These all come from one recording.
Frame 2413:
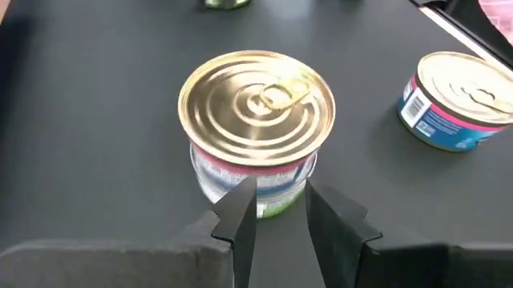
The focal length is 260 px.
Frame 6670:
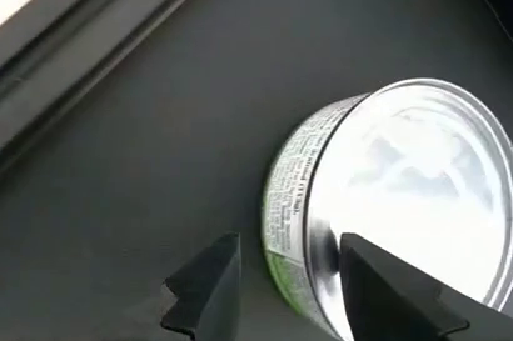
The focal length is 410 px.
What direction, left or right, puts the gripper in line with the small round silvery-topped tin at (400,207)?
The answer is right.
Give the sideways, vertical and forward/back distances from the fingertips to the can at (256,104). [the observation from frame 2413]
The fingertips need to go 0.011 m to the left, 0.027 m up and 0.050 m forward.
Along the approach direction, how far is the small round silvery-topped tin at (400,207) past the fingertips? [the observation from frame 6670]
Estimated 0.021 m.
